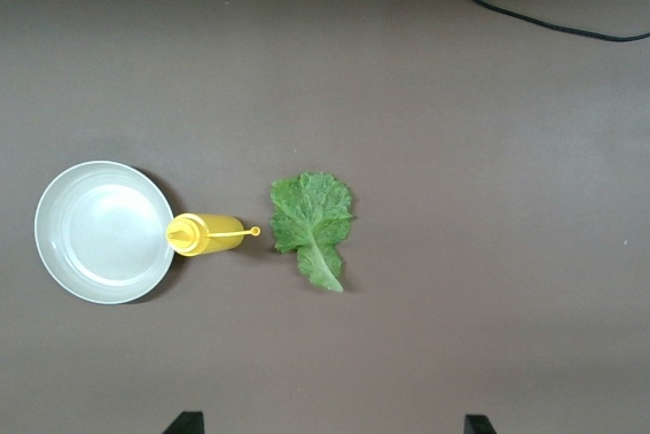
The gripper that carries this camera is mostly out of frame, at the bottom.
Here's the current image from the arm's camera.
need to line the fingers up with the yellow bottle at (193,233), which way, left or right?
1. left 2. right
1

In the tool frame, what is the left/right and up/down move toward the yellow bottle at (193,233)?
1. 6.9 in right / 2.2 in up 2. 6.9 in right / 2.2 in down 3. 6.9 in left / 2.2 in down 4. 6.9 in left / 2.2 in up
4

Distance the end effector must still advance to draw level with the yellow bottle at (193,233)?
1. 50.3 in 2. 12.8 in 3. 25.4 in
2

